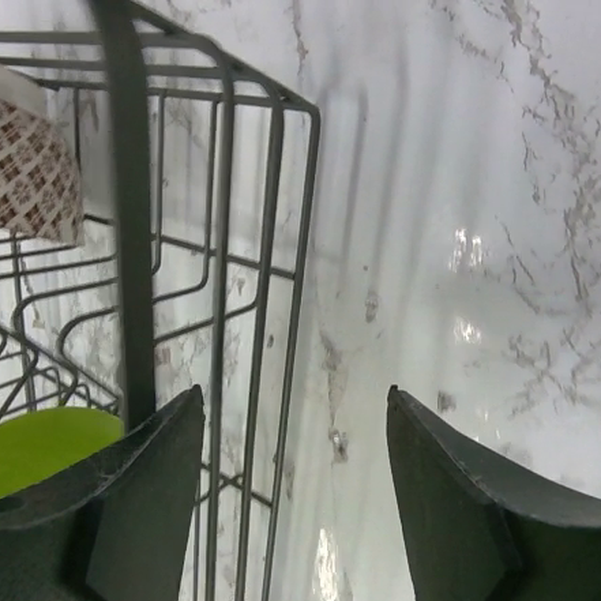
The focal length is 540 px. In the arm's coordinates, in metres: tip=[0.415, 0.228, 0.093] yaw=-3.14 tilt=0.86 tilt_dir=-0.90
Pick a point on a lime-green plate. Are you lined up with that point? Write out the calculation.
Lime-green plate: at (23, 450)
Spot straight below the gripper: (404, 346)
Gap right in the picture ~ -0.067 m
Gap up in the picture ~ -0.016 m
Picture right, in the arm's axes = (cos(yaw), sin(yaw)) = (cos(-3.14), sin(-3.14)) = (-1.000, -0.002)
Picture up, in the arm's axes = (-sin(yaw), cos(yaw)) = (0.002, -1.000)
Move = gap right * picture right + gap up * picture up = -0.067 * (-1.000, -0.002) + (-0.016) * (0.002, -1.000) = (0.067, 0.016) m
New position = tip + move = (0.415, 0.228) + (0.067, 0.016) = (0.482, 0.244) m
Length of the move = sqrt(0.067**2 + 0.016**2) = 0.069 m
Lined up (within 0.02 m)? 0.069 >= 0.02, so no
